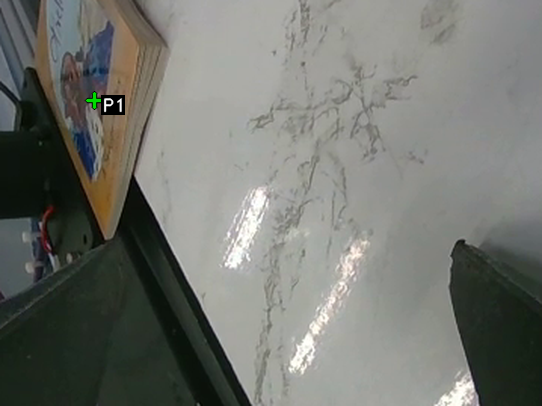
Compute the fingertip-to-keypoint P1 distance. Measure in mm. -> 243 millimeters
